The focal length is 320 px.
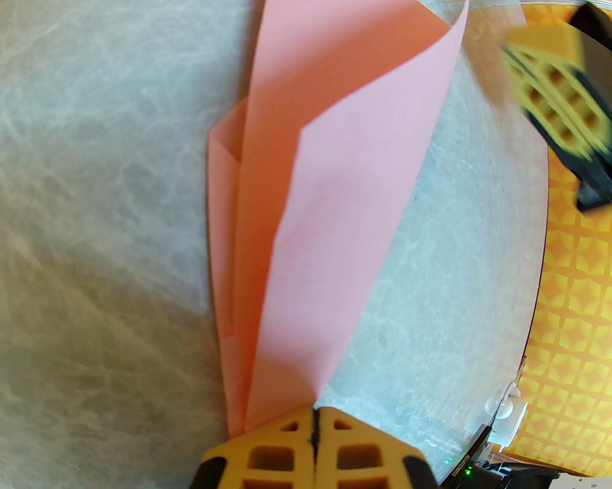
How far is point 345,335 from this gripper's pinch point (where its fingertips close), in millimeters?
28

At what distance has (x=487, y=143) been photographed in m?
0.154

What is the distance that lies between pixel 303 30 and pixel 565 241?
56.8 cm

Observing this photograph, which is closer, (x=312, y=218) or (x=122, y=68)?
(x=122, y=68)

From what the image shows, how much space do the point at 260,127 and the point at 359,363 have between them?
81 millimetres

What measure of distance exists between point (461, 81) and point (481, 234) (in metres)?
0.086

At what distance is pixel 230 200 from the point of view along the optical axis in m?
0.064

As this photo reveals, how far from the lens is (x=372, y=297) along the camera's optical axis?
102 millimetres

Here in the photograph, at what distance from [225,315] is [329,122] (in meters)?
0.051

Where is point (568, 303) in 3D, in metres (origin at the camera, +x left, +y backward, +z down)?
(-0.471, -0.414, 0.084)

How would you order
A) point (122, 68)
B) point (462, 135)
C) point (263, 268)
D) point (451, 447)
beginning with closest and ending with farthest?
point (122, 68) < point (263, 268) < point (462, 135) < point (451, 447)

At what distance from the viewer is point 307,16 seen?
0.208 feet

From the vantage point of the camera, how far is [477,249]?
16.1 cm

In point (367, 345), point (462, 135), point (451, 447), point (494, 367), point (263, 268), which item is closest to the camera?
point (263, 268)

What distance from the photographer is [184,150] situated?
0.056 meters

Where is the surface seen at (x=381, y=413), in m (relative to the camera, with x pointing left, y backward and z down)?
(-0.033, -0.124, 0.068)

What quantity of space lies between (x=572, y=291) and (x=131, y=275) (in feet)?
2.030

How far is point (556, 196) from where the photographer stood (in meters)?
0.409

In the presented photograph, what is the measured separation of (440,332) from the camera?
5.75 inches

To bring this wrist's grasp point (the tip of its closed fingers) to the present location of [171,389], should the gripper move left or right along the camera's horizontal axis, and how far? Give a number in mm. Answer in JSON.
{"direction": "left", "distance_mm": 24}

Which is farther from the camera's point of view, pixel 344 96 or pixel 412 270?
pixel 412 270

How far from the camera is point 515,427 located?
0.364 metres

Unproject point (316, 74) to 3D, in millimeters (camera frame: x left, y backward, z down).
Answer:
(-3, -68, -44)

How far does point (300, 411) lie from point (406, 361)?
6.3 cm

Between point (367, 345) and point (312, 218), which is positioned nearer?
point (312, 218)

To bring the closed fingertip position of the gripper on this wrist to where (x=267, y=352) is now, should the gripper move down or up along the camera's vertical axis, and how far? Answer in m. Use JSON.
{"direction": "up", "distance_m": 0.023}

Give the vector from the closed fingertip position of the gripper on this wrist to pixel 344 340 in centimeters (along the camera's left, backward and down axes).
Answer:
(-1.7, -0.1, -2.1)
